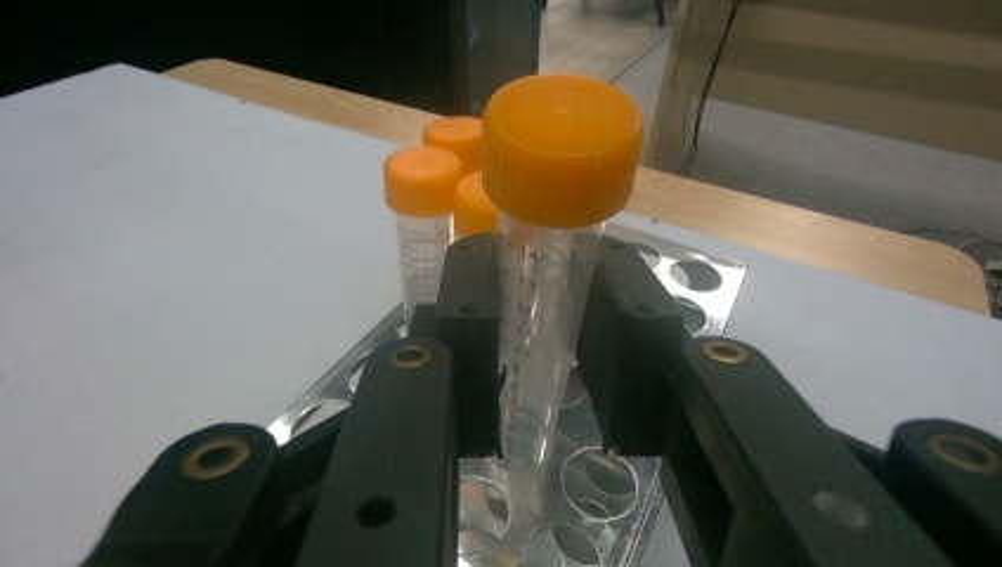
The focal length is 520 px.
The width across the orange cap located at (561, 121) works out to 1.9 centimetres.
